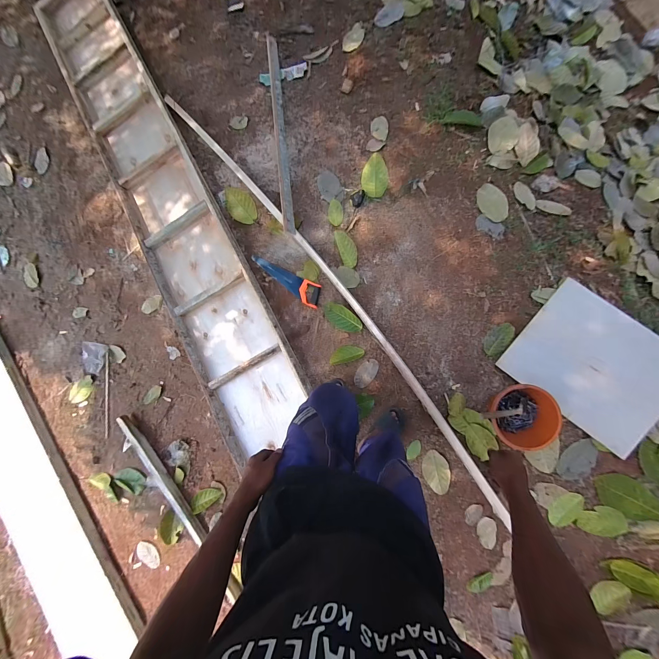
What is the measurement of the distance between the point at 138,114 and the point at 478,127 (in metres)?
1.927

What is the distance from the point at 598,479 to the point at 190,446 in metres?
1.871

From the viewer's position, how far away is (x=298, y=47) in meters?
1.571

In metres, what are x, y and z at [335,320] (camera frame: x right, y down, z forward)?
(0.031, -0.046, 1.413)

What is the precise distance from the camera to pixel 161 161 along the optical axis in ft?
5.437

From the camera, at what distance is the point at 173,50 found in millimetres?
1717

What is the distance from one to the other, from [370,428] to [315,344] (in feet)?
1.547

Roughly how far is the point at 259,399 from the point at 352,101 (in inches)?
63.37

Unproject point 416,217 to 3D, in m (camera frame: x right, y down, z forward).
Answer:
(0.420, -0.540, 1.387)

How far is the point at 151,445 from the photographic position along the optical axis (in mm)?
1525

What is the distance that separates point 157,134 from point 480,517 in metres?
2.594

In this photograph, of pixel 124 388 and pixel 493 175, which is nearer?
pixel 493 175

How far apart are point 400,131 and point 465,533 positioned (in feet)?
6.251

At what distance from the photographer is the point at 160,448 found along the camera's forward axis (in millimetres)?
1512

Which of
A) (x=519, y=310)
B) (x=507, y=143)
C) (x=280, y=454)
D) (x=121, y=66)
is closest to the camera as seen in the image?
(x=280, y=454)

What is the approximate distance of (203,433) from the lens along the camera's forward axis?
1.502 m

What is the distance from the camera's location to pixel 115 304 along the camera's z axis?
5.572 ft

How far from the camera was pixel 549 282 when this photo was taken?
4.174 feet

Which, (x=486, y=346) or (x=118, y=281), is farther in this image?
(x=118, y=281)

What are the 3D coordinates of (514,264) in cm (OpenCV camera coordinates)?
(84.0, -29.3, 130.1)

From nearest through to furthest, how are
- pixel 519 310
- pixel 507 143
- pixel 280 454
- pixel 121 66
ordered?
pixel 280 454
pixel 519 310
pixel 507 143
pixel 121 66

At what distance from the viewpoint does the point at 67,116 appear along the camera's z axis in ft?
6.041

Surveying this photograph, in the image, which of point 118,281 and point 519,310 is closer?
point 519,310
